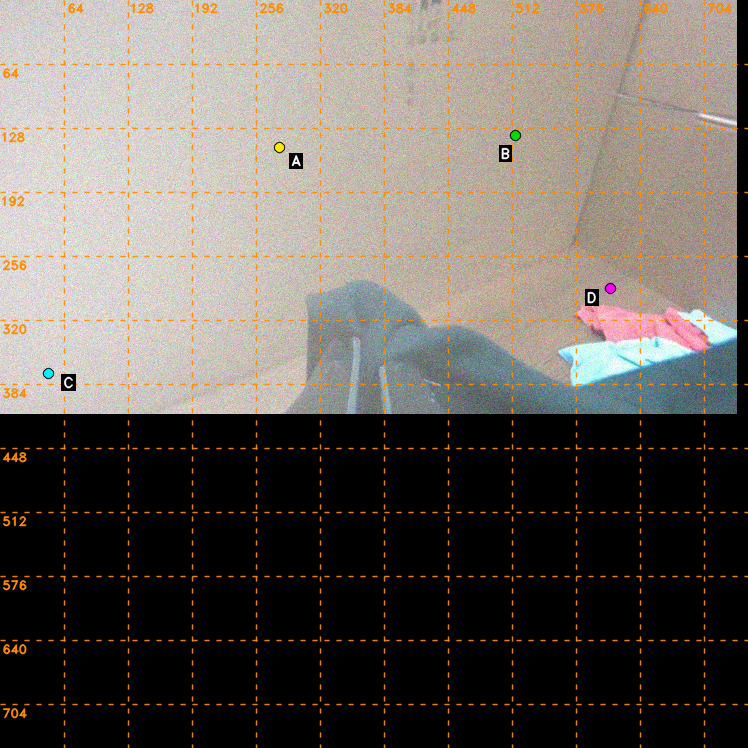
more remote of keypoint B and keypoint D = keypoint D
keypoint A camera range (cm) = 60.0
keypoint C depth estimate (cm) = 60.3
